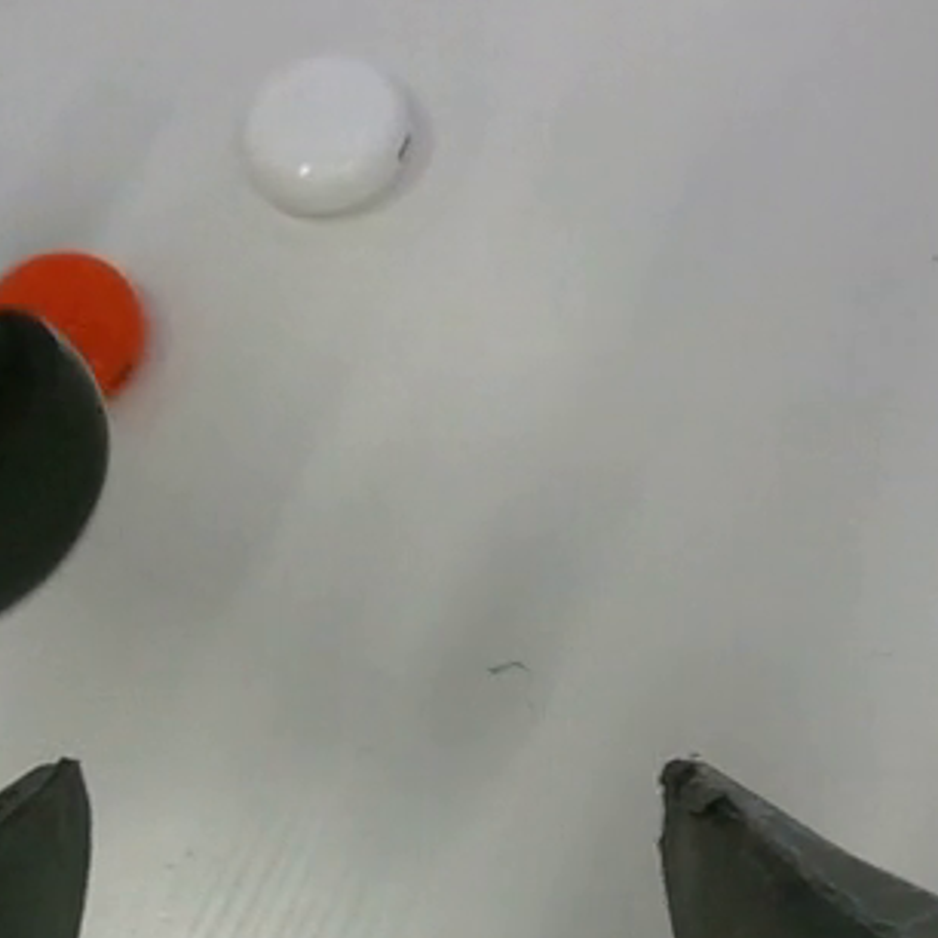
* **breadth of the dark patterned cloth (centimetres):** Not in the image.
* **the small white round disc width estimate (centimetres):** 5.0
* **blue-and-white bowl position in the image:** Not in the image.
